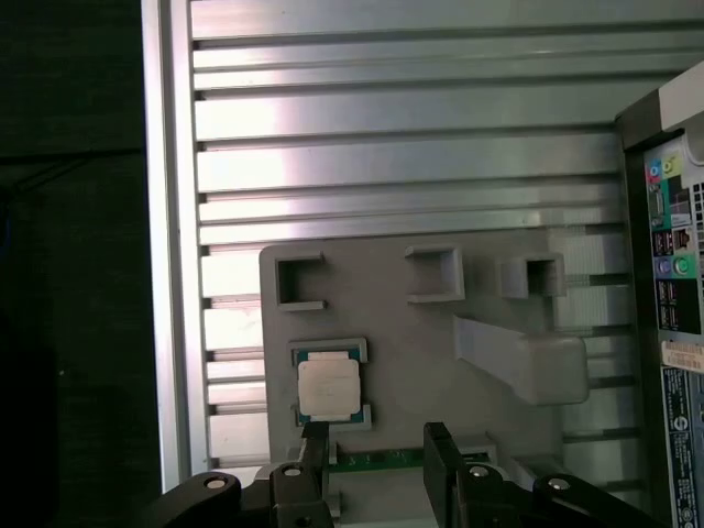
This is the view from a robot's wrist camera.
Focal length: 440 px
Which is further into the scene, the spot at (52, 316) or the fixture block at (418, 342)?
The spot at (52, 316) is more distant.
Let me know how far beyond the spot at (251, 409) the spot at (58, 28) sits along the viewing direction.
The spot at (58, 28) is 85 centimetres farther back.
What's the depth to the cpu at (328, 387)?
31 centimetres or so.
